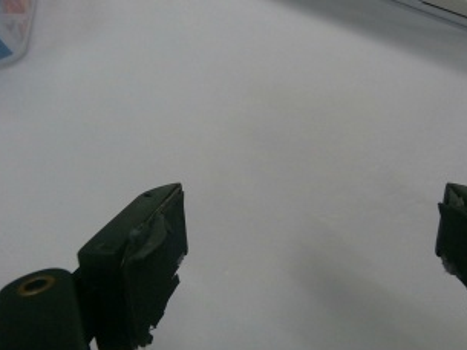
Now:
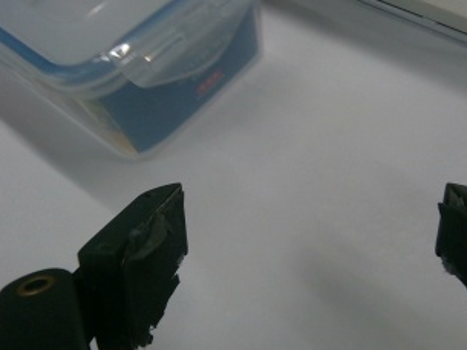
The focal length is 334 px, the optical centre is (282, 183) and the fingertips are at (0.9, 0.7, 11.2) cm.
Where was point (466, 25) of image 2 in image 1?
[447, 2]
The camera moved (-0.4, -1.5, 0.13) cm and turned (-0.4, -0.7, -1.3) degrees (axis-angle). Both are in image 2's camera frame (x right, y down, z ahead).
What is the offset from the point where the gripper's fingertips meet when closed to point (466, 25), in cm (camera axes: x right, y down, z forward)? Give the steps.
Same point in image 1: (447, 2)
Lens distortion: small
Without the rotation = (447, 2) rotated by (0.4, 0.7, 1.3) degrees = (457, 2)
Parallax in y = 2 - 25 = -23 px
Pixels from centre = 2 - 183 = -181 px
Depth = (focal length * move down - pixels from centre * move ahead) / parallax = (334 * (-1.5) - (-181) * 0.13) / (-23) = (-501 - (-23.53)) / (-23) = -477.47 / (-23) = 20.8 cm
Right of the camera ~ 11.6 cm
Down from the camera ~ -10.0 cm
Offset = (right, down, depth) - fingertips = (11.6, -10.0, 20.8) - (0.9, 0.7, 11.2) = (10.7, -10.7, 9.6) cm
Is that point where the fingertips would close? no
